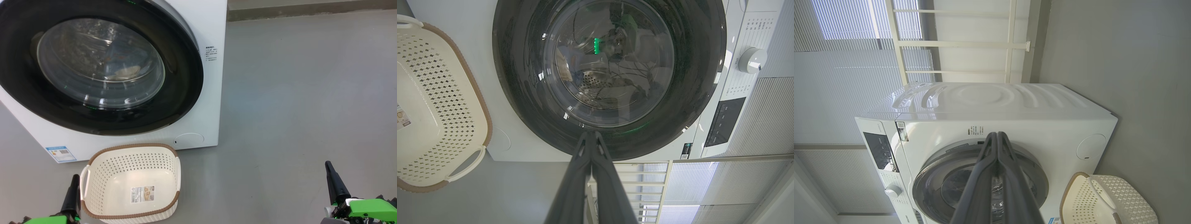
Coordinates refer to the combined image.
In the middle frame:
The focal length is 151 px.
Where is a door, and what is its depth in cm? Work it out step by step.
Location: (521, 77)
Endpoints: (499, 80), (713, 80)
Size in the image = 713 - 499 = 214 px
Actual size ≈ 44.0 cm
Distance from the camera = focal length * actual size / size in the image = 151 * 44.0 / 214 = 31.0 cm
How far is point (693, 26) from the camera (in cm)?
26.4
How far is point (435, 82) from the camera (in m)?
0.346
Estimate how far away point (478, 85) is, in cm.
38.5
